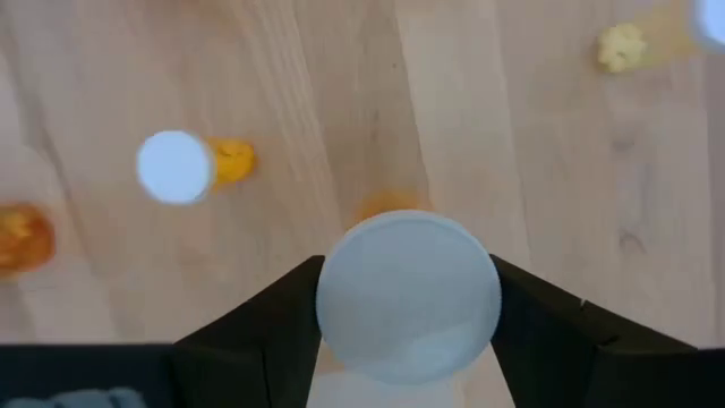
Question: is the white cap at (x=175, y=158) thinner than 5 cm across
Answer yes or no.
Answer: Yes.

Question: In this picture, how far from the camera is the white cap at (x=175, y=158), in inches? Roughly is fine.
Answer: 5 in.

